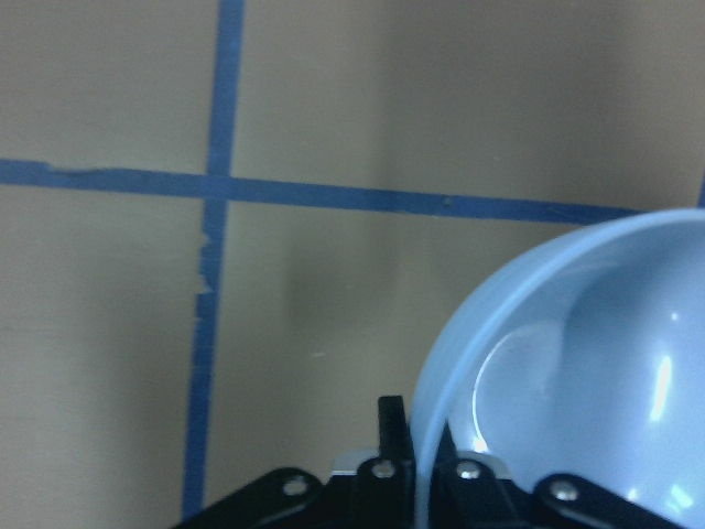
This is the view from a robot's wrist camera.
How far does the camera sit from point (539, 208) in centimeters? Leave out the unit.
25.6

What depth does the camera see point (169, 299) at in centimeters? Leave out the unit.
20.9

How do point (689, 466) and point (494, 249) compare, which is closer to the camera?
point (689, 466)

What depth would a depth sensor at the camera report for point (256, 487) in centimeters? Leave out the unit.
10.8

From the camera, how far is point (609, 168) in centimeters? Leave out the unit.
26.7

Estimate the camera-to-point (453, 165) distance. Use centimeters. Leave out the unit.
23.9

